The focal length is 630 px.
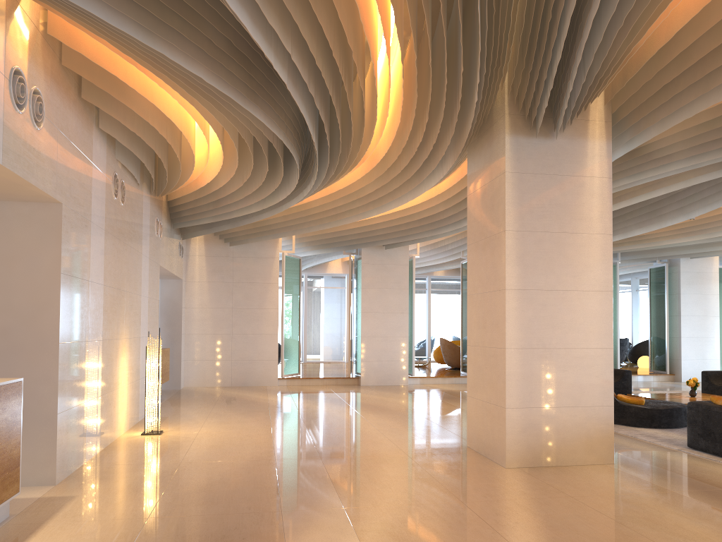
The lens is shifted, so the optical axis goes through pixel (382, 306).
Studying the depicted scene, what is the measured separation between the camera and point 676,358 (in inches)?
707

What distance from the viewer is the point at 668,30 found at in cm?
533

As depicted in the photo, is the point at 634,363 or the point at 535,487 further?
the point at 634,363

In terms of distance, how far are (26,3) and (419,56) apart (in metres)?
4.47

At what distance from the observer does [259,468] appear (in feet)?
21.3

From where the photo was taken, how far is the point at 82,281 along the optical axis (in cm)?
649

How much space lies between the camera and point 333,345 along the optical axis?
927 inches

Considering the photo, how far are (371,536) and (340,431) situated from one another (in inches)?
177

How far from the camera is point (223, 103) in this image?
624 cm

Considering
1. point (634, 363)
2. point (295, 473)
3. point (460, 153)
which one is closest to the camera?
point (295, 473)

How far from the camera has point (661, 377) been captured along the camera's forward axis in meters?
17.9

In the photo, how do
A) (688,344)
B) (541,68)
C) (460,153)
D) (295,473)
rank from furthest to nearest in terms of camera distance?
(688,344), (460,153), (295,473), (541,68)

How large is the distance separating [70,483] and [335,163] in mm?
5108

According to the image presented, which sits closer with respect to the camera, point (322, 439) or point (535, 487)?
point (535, 487)

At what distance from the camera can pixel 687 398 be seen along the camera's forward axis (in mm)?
11306

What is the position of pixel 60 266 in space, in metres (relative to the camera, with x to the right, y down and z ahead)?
(-2.98, -0.38, 5.80)

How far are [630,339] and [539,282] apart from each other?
65.2 feet

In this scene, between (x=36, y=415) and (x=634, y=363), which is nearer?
(x=36, y=415)

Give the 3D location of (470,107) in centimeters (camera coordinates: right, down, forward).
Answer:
(89, -202, 635)

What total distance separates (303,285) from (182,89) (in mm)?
16798

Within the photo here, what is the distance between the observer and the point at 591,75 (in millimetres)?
5635

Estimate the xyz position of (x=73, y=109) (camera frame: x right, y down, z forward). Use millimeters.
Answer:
(-3028, -1940, 6128)

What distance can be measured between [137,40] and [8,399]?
9.30 feet
